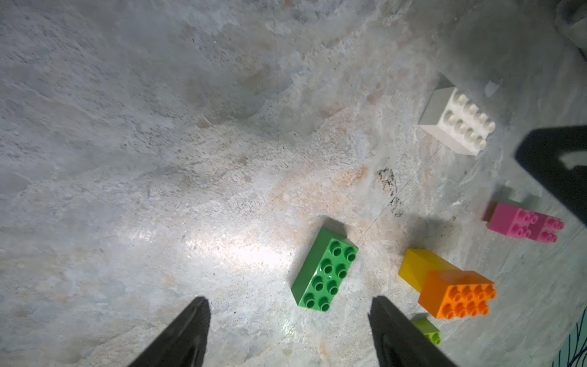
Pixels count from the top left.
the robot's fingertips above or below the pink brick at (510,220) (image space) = Below.
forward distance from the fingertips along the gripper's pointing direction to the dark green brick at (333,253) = 2.6 inches.
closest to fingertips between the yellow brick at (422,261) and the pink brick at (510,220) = The yellow brick.
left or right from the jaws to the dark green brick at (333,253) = Right.
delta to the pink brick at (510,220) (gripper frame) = 9.7 inches right, 1.8 inches down, 5.0 inches forward.
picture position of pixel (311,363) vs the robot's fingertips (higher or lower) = Lower.
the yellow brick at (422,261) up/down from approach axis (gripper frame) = 2.8 inches down.
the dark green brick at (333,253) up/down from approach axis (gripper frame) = 1.3 inches down.
